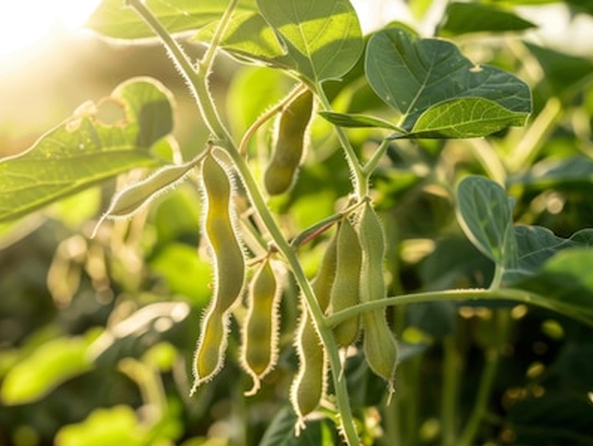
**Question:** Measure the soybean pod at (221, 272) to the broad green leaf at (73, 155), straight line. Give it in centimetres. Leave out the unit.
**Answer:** 6.3

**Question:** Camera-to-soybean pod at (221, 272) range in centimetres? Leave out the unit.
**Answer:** 35.8

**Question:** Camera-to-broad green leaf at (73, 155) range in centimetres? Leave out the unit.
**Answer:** 40.0

